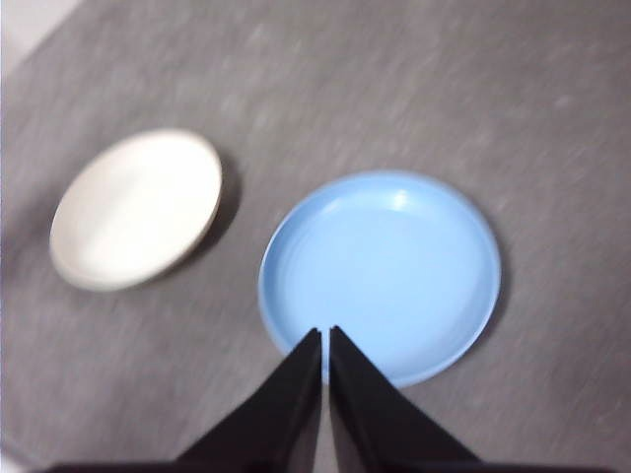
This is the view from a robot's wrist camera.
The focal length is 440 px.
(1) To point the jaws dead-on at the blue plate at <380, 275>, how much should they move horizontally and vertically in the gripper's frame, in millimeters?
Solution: Right by 50mm; down by 103mm
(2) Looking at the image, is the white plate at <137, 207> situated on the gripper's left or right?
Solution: Left
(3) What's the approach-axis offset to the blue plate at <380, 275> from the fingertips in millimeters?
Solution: 248mm
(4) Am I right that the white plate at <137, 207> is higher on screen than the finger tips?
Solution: Yes
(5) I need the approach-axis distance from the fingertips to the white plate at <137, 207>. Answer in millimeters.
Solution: 375mm
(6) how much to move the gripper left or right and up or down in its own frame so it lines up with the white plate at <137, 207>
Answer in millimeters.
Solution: Left by 209mm; down by 80mm
